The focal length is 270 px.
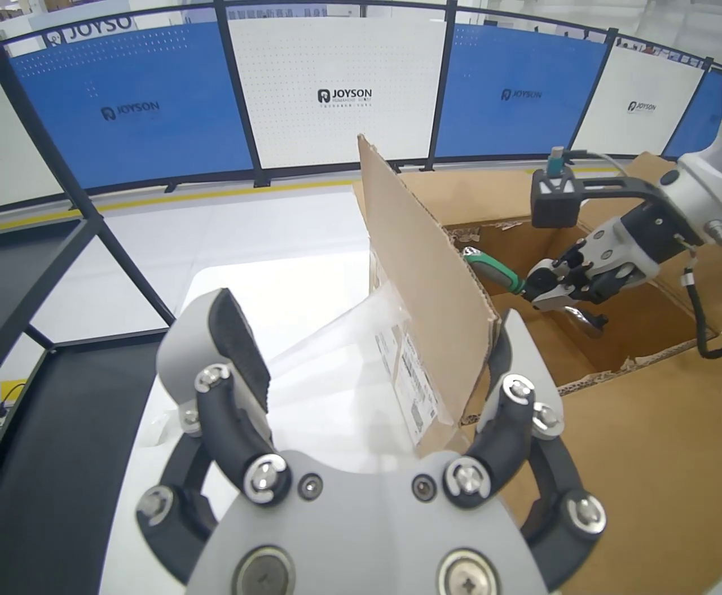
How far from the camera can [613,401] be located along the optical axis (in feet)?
0.596

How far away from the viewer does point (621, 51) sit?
1.902 metres

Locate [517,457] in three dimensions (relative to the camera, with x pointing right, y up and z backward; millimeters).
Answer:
(36, -39, -64)

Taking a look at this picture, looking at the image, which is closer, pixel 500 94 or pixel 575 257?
pixel 575 257

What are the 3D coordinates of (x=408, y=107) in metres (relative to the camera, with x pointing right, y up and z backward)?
(0.308, 1.496, -2.072)

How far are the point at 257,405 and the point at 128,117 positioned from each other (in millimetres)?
2514

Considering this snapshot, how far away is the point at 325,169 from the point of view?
224.6 centimetres

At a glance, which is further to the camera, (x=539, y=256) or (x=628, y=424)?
(x=539, y=256)

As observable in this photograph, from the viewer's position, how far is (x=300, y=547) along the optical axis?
1.92 inches

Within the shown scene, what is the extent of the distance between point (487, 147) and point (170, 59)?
2.436 metres

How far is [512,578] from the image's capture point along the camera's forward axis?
0.044m

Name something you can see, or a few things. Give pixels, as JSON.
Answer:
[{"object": "black rack", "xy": [67, 394]}]

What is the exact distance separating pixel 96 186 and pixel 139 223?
0.616 metres

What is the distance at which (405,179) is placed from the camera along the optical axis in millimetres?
393

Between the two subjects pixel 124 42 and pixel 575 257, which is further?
pixel 124 42

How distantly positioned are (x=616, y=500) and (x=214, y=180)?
101.17 inches

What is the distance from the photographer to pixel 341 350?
16.17 inches

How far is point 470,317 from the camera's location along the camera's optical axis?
0.120 m
